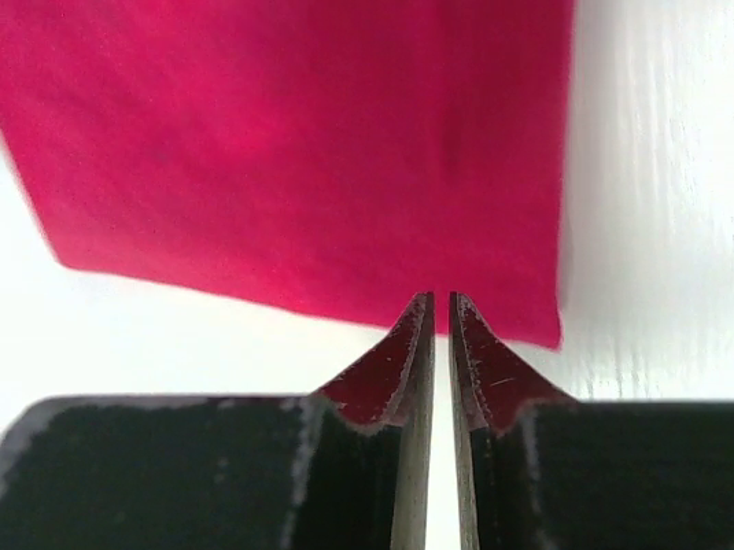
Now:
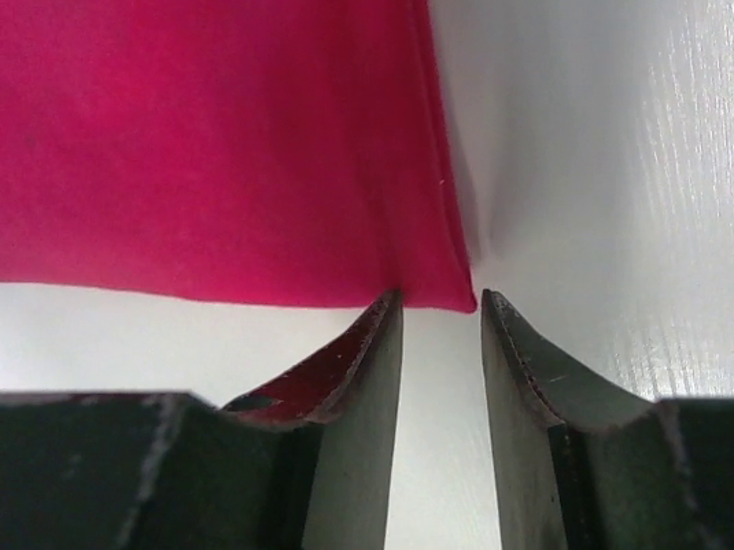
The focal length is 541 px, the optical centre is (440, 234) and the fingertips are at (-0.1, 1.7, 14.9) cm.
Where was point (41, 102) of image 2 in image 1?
[179, 126]
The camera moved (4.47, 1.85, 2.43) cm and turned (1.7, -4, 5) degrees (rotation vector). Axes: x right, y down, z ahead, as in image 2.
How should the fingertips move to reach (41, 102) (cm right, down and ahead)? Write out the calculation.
Match in image 1: (179, 126)
Lens distortion: small
Without the rotation = (179, 126) rotated by (-1.7, 4, -5) degrees = (218, 166)
Parallax in x = 218 - 41 = 177 px
Pixels from centre = 218 - 440 = -222 px
Depth = (focal length · move right - pixels from centre · move ahead) / parallax = (541 · 4.47 - (-222) · 2.43) / 177 = (2418.27 - (-539.46)) / 177 = 2957.73 / 177 = 16.7 cm
Right of the camera = (x - centre x) · depth / focal length = (41 - 440) · 16.7 / 541 = -12.3 cm
Down from the camera = (y - centre y) · depth / focal length = (102 - 234) · 16.7 / 541 = -4.1 cm
From the fingertips = (right, down, depth) - fingertips = (-12.3, -4.1, 16.7) - (-0.1, 1.7, 14.9) = (-12.2, -5.8, 1.8) cm
Between the fingers? no
